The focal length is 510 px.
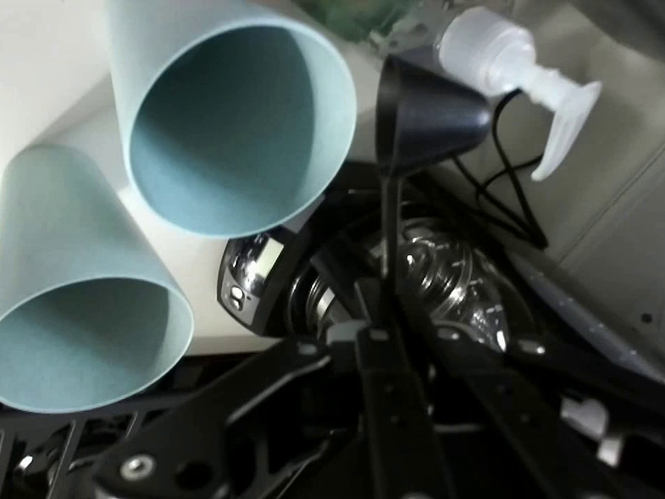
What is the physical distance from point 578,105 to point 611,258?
0.975 feet

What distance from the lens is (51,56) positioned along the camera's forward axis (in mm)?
251

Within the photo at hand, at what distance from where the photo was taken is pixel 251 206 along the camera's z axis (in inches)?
8.79

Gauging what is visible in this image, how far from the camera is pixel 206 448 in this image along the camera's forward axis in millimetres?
88

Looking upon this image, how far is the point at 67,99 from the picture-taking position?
26.9cm

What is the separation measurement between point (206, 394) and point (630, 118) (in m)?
0.456

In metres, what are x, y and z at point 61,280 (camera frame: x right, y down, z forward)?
(-0.102, 0.012, 0.185)

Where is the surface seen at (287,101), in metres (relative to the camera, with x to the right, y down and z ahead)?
(-0.021, -0.068, 0.232)

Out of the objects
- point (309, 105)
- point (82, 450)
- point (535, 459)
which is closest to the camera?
point (535, 459)

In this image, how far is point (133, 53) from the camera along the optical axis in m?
0.175

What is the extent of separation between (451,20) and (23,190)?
0.709 ft

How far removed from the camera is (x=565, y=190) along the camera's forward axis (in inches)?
18.26

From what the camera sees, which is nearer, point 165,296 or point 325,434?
point 325,434

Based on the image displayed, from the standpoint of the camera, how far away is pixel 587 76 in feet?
1.604

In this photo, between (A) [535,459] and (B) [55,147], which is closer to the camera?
(A) [535,459]

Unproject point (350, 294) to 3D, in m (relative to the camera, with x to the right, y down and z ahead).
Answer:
(0.010, 0.026, 0.300)

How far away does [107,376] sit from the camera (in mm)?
249

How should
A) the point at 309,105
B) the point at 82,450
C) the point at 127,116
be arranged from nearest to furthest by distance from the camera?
the point at 127,116
the point at 309,105
the point at 82,450

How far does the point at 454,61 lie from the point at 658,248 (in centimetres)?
29.9

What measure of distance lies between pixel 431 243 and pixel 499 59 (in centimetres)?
19.9

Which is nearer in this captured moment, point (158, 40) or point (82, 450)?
point (158, 40)

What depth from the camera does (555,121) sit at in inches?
7.57

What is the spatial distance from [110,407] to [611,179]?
460mm
